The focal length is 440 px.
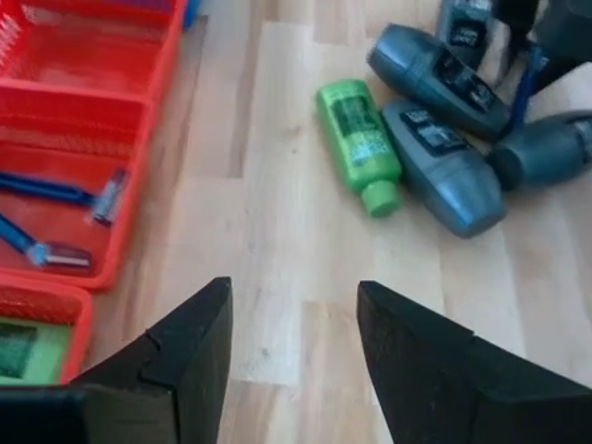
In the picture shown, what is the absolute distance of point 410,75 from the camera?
0.992ft

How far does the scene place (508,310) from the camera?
0.922 feet

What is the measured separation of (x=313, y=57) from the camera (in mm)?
339

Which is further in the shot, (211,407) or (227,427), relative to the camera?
(227,427)

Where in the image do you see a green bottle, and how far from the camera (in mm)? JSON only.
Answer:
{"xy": [360, 142], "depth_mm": 285}

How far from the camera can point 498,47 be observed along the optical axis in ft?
1.170

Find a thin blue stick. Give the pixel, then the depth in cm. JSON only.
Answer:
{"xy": [521, 89], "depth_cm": 32.2}

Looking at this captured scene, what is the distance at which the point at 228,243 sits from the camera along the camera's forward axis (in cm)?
27.7

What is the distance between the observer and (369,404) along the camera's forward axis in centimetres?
25.2

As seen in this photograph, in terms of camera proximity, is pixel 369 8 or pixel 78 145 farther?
pixel 369 8

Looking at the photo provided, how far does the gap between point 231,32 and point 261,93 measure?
0.062 meters

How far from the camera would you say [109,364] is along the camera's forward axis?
0.204ft

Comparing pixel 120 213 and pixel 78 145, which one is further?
pixel 78 145

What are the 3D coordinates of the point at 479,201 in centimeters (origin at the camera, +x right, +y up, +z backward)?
(10.5, 1.2, -26.0)

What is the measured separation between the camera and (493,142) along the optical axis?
1.045 ft

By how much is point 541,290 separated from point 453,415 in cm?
25.7

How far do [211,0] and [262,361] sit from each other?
0.933ft

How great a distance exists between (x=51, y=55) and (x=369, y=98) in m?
0.238

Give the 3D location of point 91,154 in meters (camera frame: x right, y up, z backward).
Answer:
(-0.139, 0.046, -0.284)
